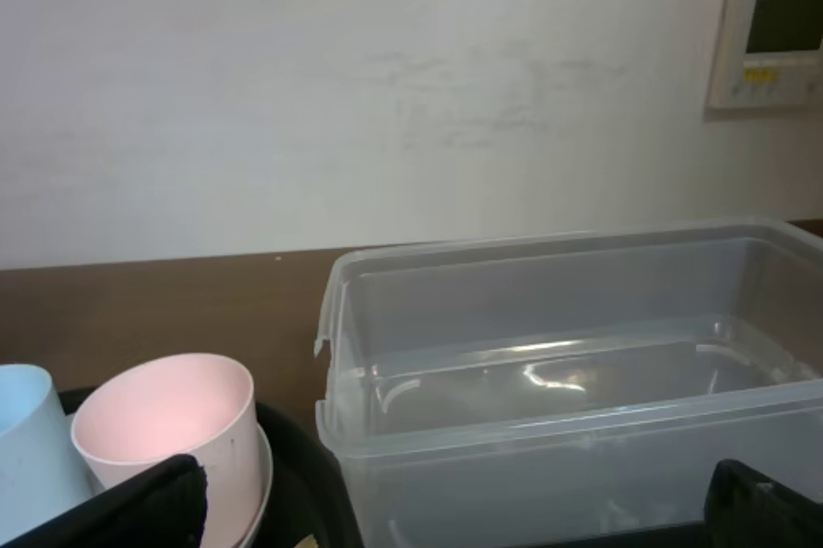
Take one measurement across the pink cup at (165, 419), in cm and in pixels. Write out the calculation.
Real span ≈ 9.3 cm
Opposite edges: (111, 379), (261, 491)
Span in pixels = √((261 - 111)² + (491 - 379)²) = 187 px
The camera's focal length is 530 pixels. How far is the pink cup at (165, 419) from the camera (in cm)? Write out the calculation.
Distance = focal length × real span / span in pixels = 530 × 9.3 / 187 = 26.4 cm
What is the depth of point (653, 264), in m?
0.392
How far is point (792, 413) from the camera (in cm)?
22.2
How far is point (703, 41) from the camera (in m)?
0.555
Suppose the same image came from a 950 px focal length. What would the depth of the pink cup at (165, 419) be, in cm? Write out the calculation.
Distance = focal length × real span / span in pixels = 950 × 9.3 / 187 = 47.2 cm
